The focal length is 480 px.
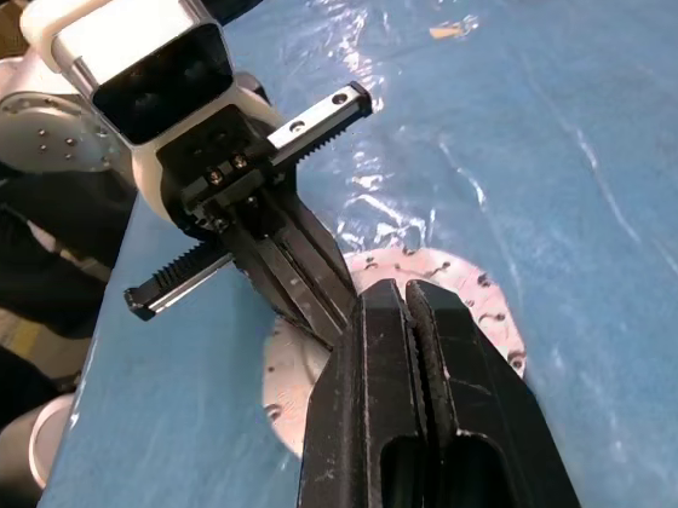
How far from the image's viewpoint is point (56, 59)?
0.419ft

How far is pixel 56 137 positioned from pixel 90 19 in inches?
5.24

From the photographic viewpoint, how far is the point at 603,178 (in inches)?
9.29

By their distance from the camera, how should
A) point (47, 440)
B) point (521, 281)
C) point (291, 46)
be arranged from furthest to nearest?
point (291, 46)
point (47, 440)
point (521, 281)

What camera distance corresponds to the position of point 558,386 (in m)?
0.179

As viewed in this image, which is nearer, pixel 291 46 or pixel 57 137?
pixel 57 137

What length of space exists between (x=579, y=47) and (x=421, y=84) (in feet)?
0.352

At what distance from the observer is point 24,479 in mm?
246

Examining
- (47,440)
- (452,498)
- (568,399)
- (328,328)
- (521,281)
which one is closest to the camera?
(452,498)

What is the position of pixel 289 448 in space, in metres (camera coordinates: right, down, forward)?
(-0.020, 0.081, 0.197)

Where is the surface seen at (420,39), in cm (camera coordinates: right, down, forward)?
(6.8, -17.8, 39.0)

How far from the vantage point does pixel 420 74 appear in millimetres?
355

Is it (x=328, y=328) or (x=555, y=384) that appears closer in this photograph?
(x=328, y=328)

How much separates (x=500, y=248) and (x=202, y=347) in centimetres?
15.9

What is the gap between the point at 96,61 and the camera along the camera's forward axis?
122 mm

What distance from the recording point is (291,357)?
0.704 ft

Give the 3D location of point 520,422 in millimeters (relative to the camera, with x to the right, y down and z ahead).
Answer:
(24, 22, 62)

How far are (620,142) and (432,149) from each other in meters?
0.102

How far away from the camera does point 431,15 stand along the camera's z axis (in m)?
0.413

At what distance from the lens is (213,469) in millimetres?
202

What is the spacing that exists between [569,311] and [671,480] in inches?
2.70

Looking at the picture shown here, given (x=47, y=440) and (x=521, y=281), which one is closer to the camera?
(x=521, y=281)

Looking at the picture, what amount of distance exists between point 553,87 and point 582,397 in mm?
205
